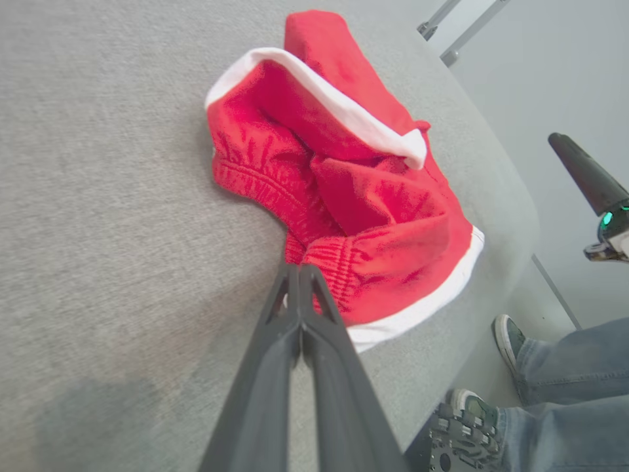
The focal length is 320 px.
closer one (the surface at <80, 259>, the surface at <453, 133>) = the surface at <80, 259>
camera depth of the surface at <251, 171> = 0.18 metres
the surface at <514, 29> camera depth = 0.95 metres
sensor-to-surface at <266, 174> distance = 0.18 metres
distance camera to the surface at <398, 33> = 0.53 metres
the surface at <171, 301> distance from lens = 0.15 metres
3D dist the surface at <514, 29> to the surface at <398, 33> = 0.69 metres
